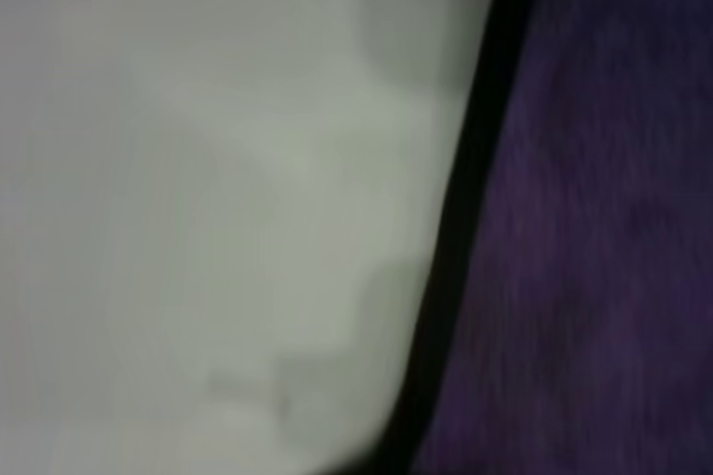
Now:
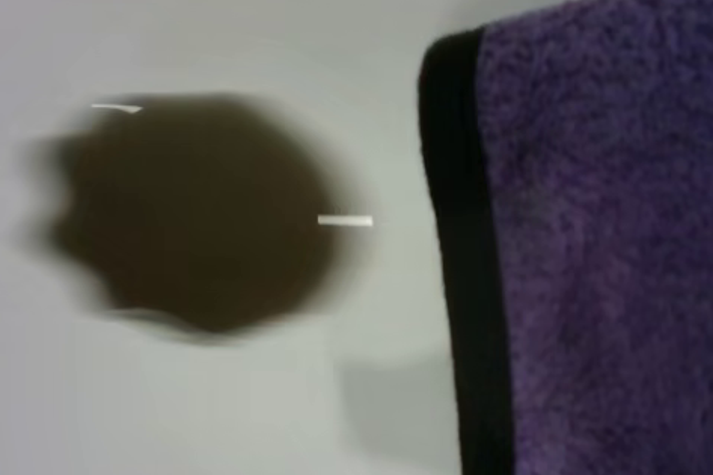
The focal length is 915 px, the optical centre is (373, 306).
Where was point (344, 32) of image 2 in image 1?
out of view
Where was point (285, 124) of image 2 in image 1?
out of view
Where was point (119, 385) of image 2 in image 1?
out of view
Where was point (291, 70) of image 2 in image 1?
out of view
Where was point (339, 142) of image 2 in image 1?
out of view
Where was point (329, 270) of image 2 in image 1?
out of view
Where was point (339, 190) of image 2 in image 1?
out of view
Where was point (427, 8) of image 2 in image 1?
out of view
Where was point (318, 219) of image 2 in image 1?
out of view
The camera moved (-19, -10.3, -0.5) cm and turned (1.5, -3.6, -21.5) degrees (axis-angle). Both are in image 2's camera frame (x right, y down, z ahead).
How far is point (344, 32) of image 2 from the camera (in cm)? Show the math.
Same point in image 1: out of view, so can't triangulate
Depth by eye ≈ 20.4 cm
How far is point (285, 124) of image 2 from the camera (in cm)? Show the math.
Same point in image 1: out of view, so can't triangulate
Depth by eye ≈ 20.9 cm
